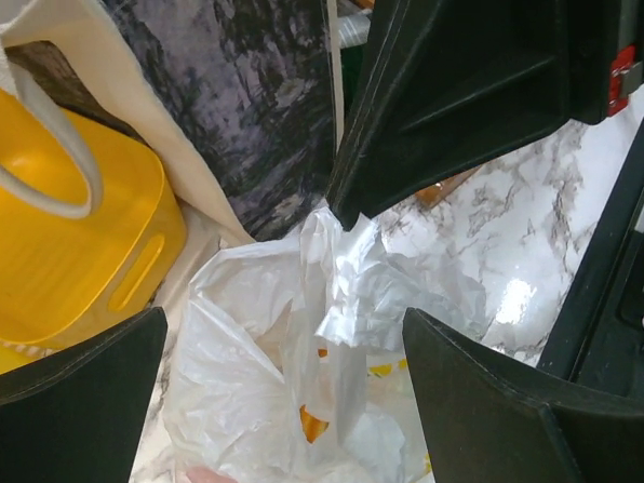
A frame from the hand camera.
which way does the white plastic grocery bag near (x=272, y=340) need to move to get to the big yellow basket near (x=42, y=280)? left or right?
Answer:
left
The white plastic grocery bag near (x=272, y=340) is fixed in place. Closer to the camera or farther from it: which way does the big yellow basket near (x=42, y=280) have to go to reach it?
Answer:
closer
